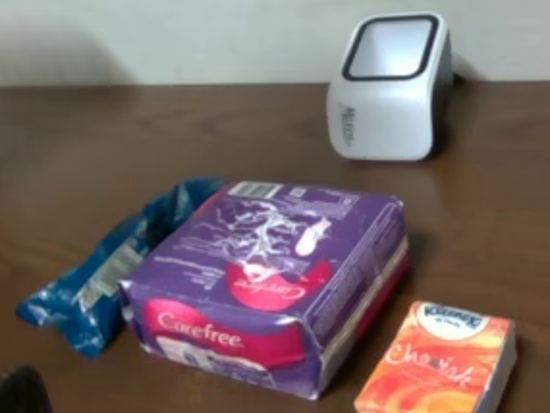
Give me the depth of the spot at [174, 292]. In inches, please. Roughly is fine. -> 13
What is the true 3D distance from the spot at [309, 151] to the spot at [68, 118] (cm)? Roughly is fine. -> 35
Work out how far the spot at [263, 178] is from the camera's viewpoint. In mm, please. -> 529
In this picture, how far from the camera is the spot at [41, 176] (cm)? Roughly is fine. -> 64
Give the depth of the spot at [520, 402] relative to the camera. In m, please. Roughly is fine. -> 0.28
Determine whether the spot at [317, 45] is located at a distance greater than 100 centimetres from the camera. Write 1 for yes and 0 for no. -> 0
